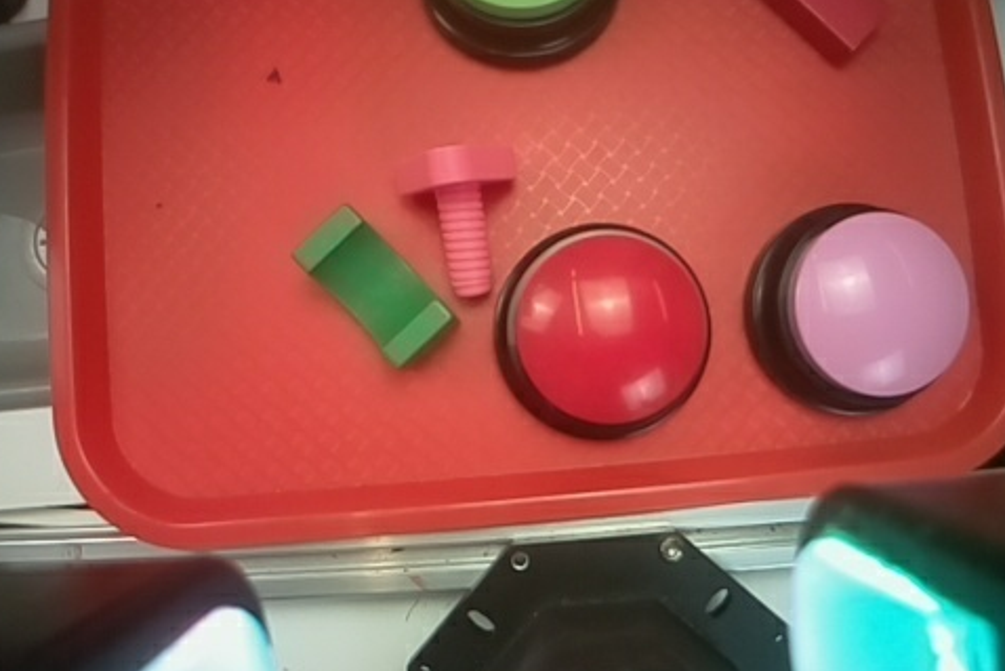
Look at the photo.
Input: From the camera's point of view, is the red tray or the pink-domed button at [867, 310] farther away?
Output: the red tray
Input: The green cradle block — how wide is it in reality?
Output: 32 millimetres
Input: Let me know the depth of the red button at [606, 331].
Output: 260 millimetres
Input: How long does the green cradle block measure from end to end?
Output: 64 millimetres
Input: what depth is the green cradle block at
Output: 286 millimetres
